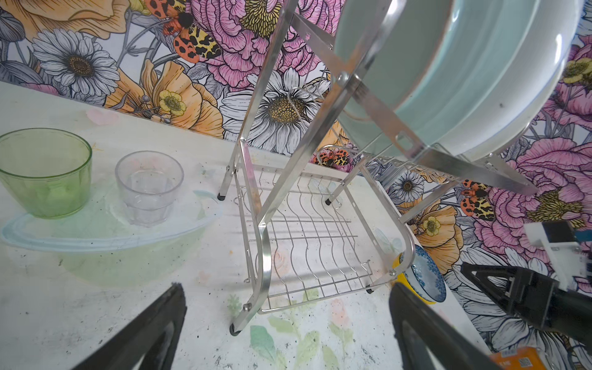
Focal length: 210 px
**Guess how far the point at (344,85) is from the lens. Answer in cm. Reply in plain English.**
The distance between the lens and the point at (344,85) is 15.0 cm.

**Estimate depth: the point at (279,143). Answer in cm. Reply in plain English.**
From the lens, the point at (279,143) is about 66.6 cm away.

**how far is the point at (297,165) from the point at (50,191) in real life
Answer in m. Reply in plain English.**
The segment joining the point at (50,191) and the point at (297,165) has a length of 0.298 m.

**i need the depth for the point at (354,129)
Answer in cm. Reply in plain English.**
In this image, the depth of the point at (354,129) is roughly 22.4 cm.

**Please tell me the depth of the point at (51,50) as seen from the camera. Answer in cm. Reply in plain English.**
The point at (51,50) lies at roughly 39.4 cm from the camera.

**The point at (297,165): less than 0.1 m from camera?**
Nope

